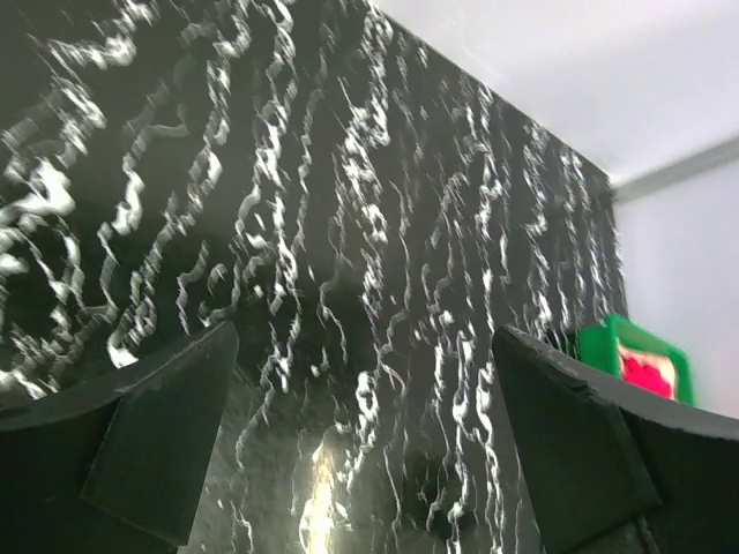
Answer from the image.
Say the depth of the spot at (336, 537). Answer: The spot at (336, 537) sits about 38.7 cm away.
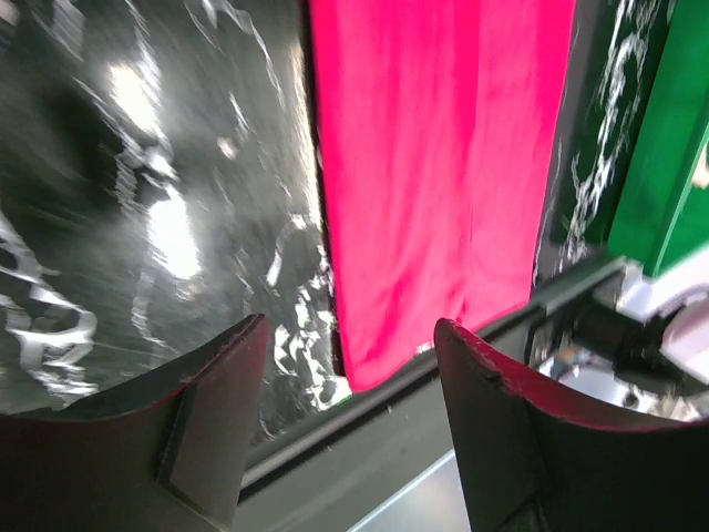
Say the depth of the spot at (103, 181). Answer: The spot at (103, 181) sits about 17.7 cm away.
